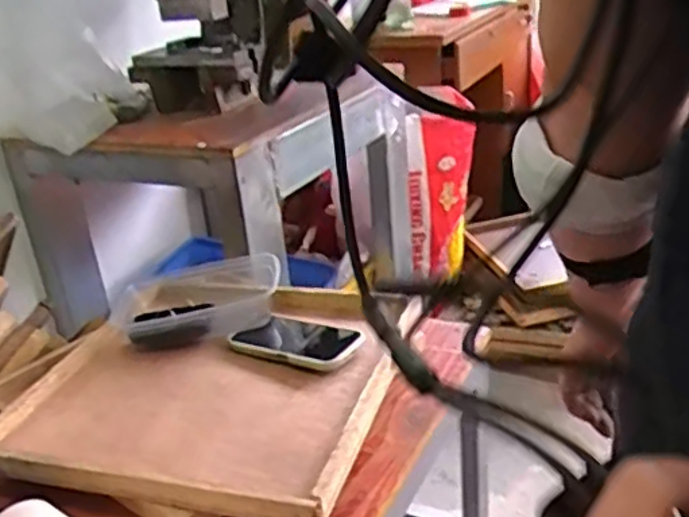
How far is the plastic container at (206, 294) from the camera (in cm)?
100.4
